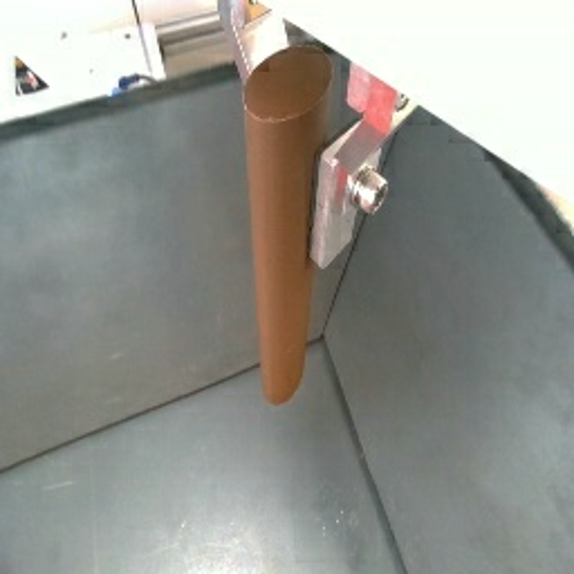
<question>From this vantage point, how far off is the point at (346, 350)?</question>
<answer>Depth: 357 millimeters.</answer>
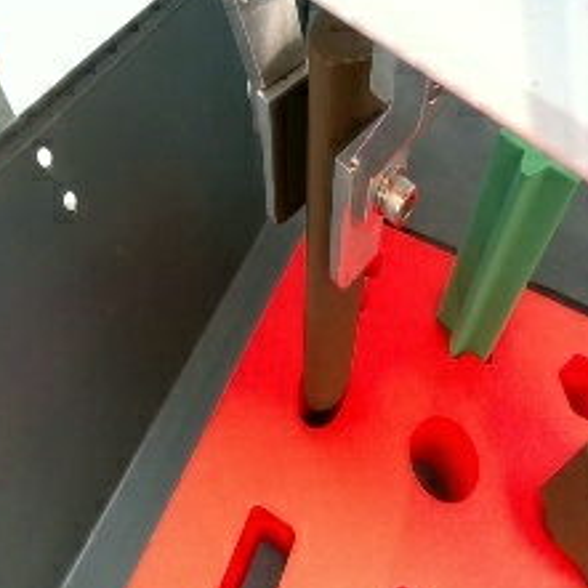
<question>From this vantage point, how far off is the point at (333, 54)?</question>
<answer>Depth: 109 millimeters.</answer>
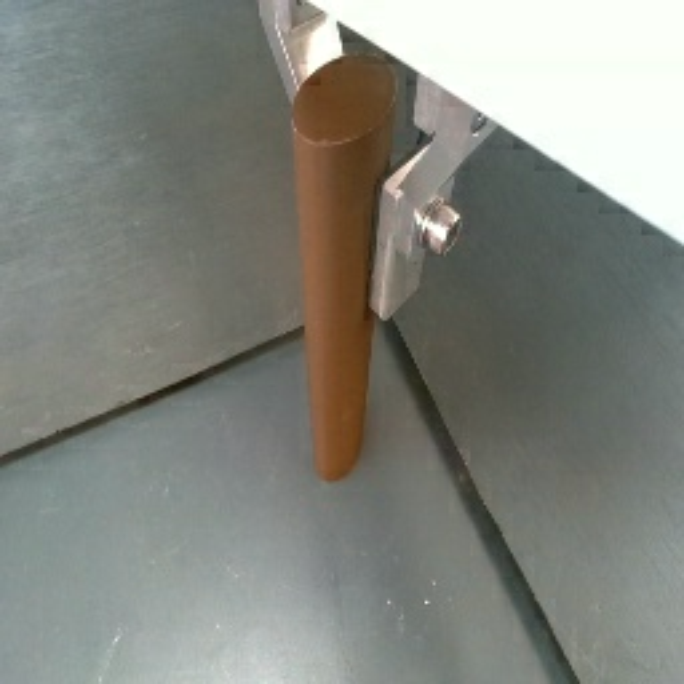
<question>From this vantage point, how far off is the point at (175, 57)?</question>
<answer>Depth: 218 millimeters.</answer>
